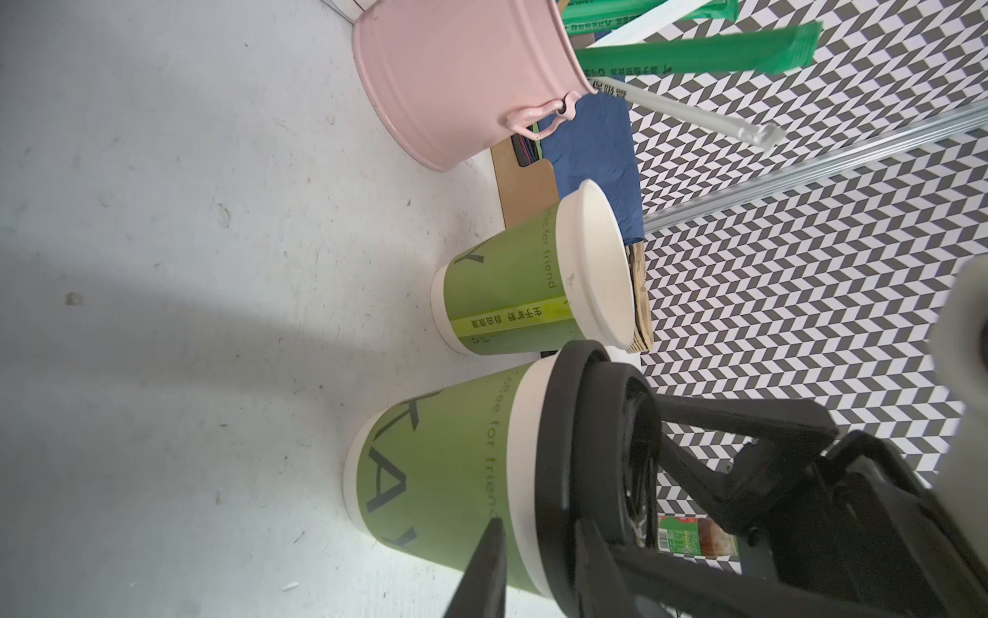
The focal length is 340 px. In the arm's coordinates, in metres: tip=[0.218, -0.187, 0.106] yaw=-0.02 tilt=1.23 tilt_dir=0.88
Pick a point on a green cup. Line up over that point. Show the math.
Green cup: at (444, 470)
Spot straight below the gripper: (314, 510)
Error right in the picture ≈ 0.009 m
Error up in the picture ≈ 0.013 m
Picture right, in the arm's axes = (cos(yaw), sin(yaw)) = (cos(-0.02), sin(-0.02)) = (1.000, -0.020)
Picture up, in the arm's axes = (-sin(yaw), cos(yaw)) = (0.020, 1.000)
Move = error right · picture right + error up · picture up = 0.009 · (1.000, -0.020) + 0.013 · (0.020, 1.000) = (0.009, 0.013) m
Target = tip + move = (0.218, -0.187) + (0.009, 0.013) = (0.227, -0.174) m
Distance to move = √(0.009² + 0.013²) = 0.016 m
Lined up already (within 0.02 m)? 0.016 < 0.02, so yes
